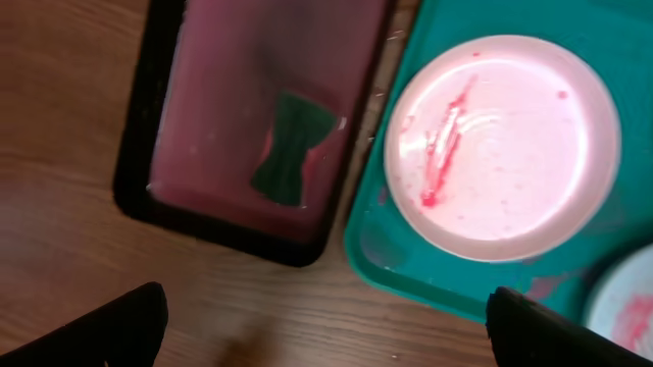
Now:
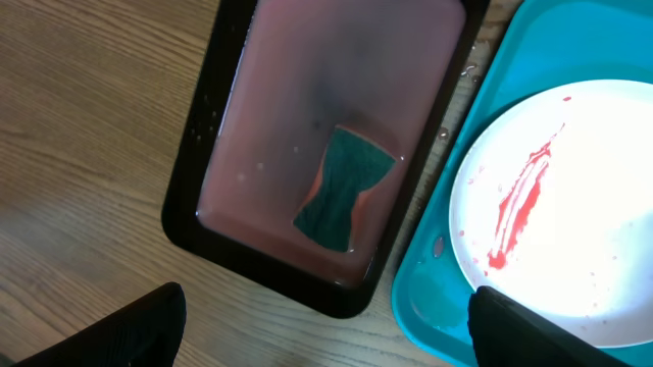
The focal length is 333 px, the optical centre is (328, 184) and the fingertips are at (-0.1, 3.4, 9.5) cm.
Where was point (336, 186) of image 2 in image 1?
[286, 146]
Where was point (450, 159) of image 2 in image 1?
[385, 113]
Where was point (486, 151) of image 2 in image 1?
[414, 103]
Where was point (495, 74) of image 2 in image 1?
[418, 35]
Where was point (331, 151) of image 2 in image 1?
[279, 114]
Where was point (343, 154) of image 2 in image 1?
[290, 115]
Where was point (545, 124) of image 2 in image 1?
[460, 76]
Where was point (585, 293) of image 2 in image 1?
[498, 218]
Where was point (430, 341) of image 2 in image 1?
[383, 281]
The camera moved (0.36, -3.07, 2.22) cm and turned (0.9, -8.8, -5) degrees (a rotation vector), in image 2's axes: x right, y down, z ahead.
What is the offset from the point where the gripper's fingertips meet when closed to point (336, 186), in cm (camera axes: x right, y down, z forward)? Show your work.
Match in image 1: (286, 146)
Lens distortion: small
Corrected for the turn = (286, 146) rotated by (-0.9, 8.8, 5) degrees = (341, 150)
Shift in y = 150 - 186 = -36 px
Pixels from centre = 150 - 184 = -34 px
Depth = (focal length * move down - pixels from centre * move ahead) / shift = (333 * (-3.07) - (-34) * 2.22) / (-36) = (-1022.31 - (-75.48)) / (-36) = -946.83 / (-36) = 26.3 cm
Right of the camera = (x - centre x) * depth / focal length = (336 - 328) * 26.3 / 333 = 0.6 cm
Down from the camera = (y - centre y) * depth / focal length = (186 - 184) * 26.3 / 333 = 0.2 cm
Offset = (right, down, depth) - fingertips = (0.6, 0.2, 26.3) - (-0.1, 3.4, 9.5) = (0.7, -3.2, 16.8) cm
Would closing now pinch that exact spot? no
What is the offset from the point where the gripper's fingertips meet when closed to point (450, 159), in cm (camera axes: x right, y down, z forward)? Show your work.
Match in image 1: (385, 113)
Lens distortion: small
Corrected for the turn = (385, 113) rotated by (-0.9, 8.8, 5) degrees = (445, 123)
Shift in y = 123 - 159 = -36 px
Pixels from centre = 123 - 184 = -61 px
Depth = (focal length * move down - pixels from centre * move ahead) / shift = (333 * (-3.07) - (-61) * 2.22) / (-36) = (-1022.31 - (-135.42)) / (-36) = -886.89 / (-36) = 24.6 cm
Right of the camera = (x - centre x) * depth / focal length = (450 - 328) * 24.6 / 333 = 9.0 cm
Down from the camera = (y - centre y) * depth / focal length = (159 - 184) * 24.6 / 333 = -1.8 cm
Offset = (right, down, depth) - fingertips = (9.0, -1.8, 24.6) - (-0.1, 3.4, 9.5) = (9.1, -5.2, 15.1) cm
Would closing now pinch that exact spot? no
